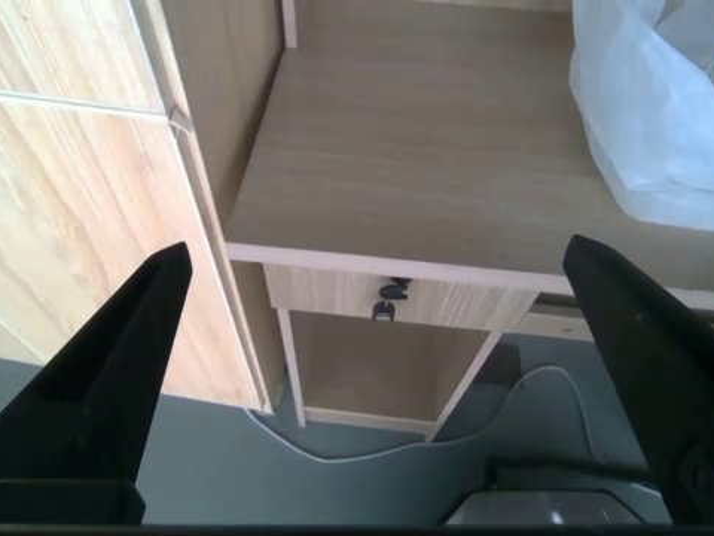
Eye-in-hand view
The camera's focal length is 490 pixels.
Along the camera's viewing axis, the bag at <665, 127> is 0.432 meters out.
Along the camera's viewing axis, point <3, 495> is 0.062 meters out.
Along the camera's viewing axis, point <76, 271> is 0.628 meters out.
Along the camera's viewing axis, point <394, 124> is 0.576 meters out.
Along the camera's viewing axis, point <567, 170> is 0.551 meters out.
